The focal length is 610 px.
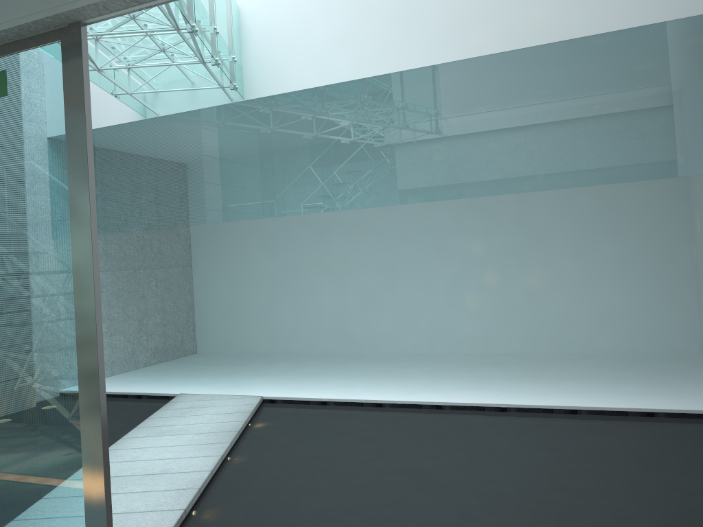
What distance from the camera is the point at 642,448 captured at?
3.57 m

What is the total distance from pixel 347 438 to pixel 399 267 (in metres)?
3.37

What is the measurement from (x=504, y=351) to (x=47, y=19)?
5837mm

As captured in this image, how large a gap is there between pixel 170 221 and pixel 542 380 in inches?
145

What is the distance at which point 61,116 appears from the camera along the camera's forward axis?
7.09ft

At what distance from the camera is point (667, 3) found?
4.16 metres

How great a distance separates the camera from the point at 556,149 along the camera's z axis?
4.44 meters

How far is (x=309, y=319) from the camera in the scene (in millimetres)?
7778

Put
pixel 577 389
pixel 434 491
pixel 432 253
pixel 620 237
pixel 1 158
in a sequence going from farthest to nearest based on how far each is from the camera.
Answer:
pixel 432 253 > pixel 620 237 > pixel 577 389 > pixel 434 491 > pixel 1 158

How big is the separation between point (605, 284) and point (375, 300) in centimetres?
260

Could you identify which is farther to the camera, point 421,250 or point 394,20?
point 421,250

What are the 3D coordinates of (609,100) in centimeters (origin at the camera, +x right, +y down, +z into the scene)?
(182, -100, 430)

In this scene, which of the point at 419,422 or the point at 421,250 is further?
the point at 421,250

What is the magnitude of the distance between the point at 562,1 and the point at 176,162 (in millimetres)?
3609

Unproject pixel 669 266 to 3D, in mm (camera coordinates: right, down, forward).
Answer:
(3235, 246, 6198)

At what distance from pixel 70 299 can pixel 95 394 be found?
13.5 inches

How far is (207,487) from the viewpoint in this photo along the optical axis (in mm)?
3387

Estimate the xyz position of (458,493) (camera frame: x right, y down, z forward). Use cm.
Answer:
(54, 127, 308)

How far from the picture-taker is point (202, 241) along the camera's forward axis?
27.6 feet

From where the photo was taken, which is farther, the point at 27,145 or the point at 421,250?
the point at 421,250

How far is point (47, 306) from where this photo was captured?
2.18m

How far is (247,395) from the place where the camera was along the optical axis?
5456 mm

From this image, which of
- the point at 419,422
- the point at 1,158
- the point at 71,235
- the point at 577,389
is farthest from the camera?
the point at 577,389
